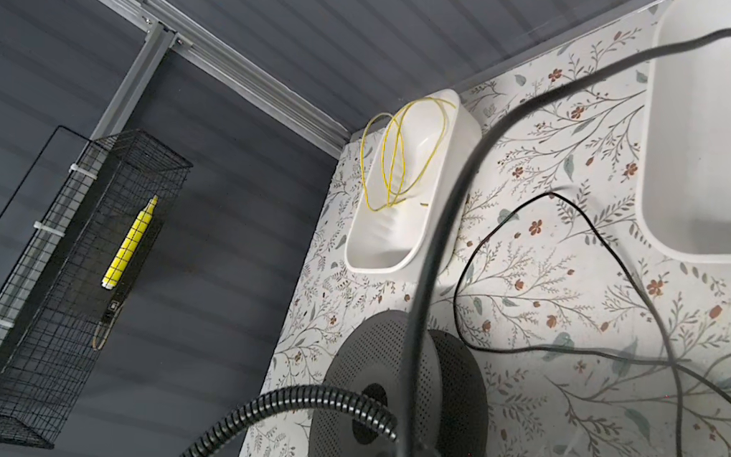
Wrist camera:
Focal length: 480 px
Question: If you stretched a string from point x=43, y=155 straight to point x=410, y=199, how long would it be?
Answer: about 21.1 inches

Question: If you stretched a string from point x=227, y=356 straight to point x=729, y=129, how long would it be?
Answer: about 30.9 inches

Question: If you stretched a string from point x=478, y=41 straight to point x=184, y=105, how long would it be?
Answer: about 20.3 inches

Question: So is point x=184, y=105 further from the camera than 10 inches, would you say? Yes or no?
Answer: yes

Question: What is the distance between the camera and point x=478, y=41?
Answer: about 26.9 inches

